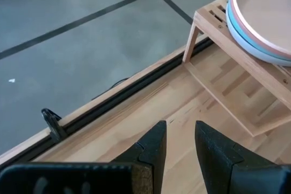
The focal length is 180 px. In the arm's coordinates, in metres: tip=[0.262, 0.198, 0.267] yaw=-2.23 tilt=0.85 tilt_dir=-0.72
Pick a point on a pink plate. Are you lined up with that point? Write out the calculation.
Pink plate: pixel (284, 27)
Where the gripper would land if lowered vertically: (163, 173)
Error right in the image: about 0.190 m
Error up in the image: about 0.207 m
Image right, in the arm's axes = (cos(yaw), sin(yaw)) = (cos(-2.23), sin(-2.23)) = (-0.612, -0.790)
Image up, in the arm's axes = (-sin(yaw), cos(yaw)) = (0.790, -0.612)
Move = error right * image right + error up * image up = 0.190 * (-0.612, -0.790) + 0.207 * (0.790, -0.612) = (0.047, -0.277) m
New position = tip + move = (0.262, 0.198) + (0.047, -0.277) = (0.309, -0.079) m
Length of the move = sqrt(0.047^2 + (-0.277)^2) = 0.281 m
Lined up (within 0.02 m)? 0.281 >= 0.02, so no
